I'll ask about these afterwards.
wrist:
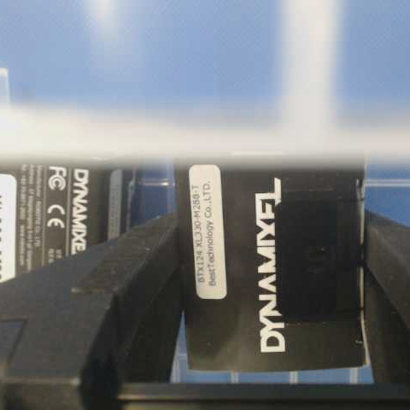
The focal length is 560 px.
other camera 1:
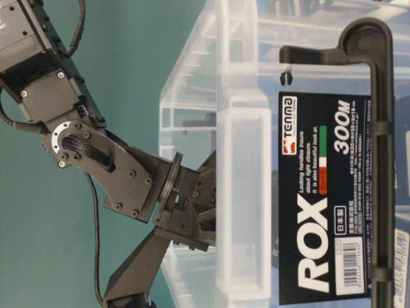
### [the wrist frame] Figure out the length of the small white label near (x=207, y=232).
Approximately 3.3 centimetres

